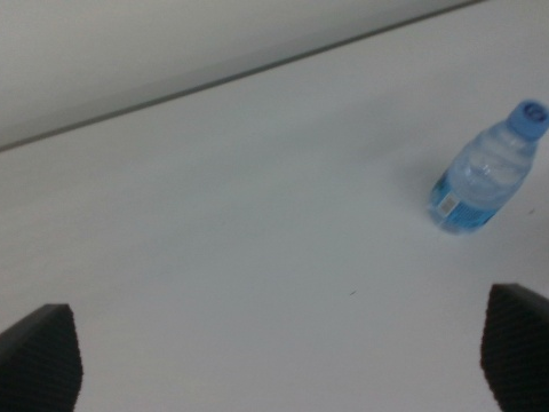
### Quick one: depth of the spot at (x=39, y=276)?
48.8 cm

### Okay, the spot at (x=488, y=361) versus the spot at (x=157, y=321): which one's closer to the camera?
The spot at (x=488, y=361)

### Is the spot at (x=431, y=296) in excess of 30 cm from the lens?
Yep

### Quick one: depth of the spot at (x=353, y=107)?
63.1 cm

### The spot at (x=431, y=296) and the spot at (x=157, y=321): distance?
26.7 cm

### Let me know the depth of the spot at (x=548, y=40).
70.8 cm

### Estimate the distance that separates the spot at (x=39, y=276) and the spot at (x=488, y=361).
46.0 cm

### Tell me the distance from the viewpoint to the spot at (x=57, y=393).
10.7 cm

